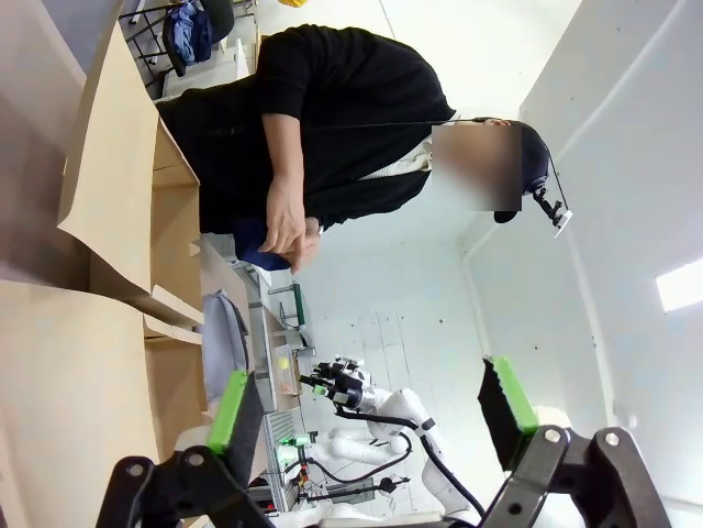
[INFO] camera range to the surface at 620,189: 2.03 m
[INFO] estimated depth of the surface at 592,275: 2.34 m
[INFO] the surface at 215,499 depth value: 0.08 m
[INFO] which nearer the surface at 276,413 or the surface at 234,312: the surface at 234,312
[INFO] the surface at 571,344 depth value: 2.57 m
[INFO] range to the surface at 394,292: 4.02 m
